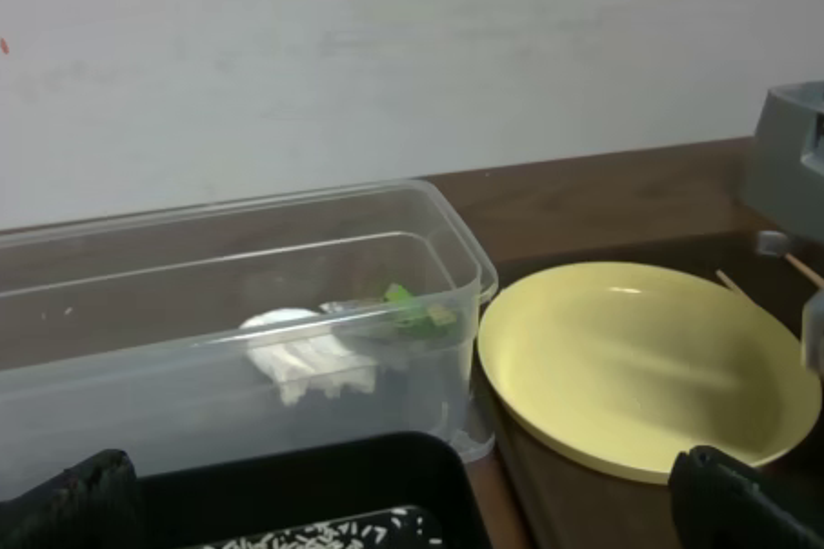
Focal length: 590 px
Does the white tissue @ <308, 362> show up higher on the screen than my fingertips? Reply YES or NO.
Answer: YES
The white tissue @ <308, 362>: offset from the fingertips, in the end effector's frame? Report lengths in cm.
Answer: left: 4.1 / down: 7.7 / forward: 14.3
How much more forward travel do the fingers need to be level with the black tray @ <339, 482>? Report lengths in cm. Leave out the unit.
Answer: 12.8
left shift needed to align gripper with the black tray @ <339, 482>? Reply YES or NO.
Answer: YES
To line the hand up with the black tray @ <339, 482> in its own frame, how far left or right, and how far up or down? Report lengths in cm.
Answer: left: 2.8 / down: 13.1
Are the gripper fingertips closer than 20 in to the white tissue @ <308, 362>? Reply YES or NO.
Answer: YES
